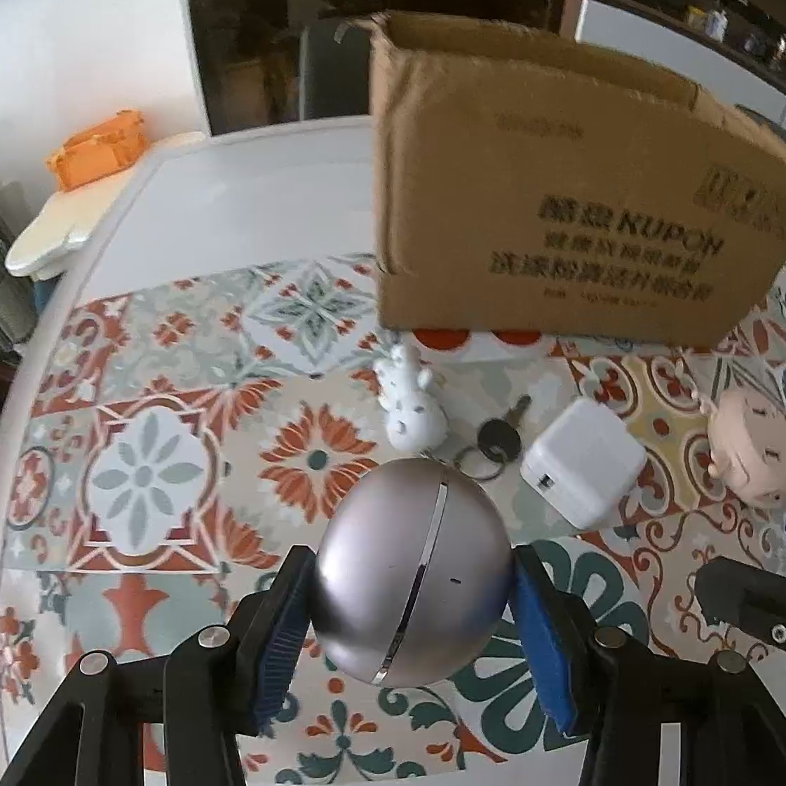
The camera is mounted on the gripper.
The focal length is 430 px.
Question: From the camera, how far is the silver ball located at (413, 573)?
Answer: 9.4 cm

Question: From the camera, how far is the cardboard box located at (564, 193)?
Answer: 14.5 cm

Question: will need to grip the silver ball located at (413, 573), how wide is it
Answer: 4.9 cm

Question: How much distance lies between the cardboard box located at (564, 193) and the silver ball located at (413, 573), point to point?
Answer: 15.2 cm

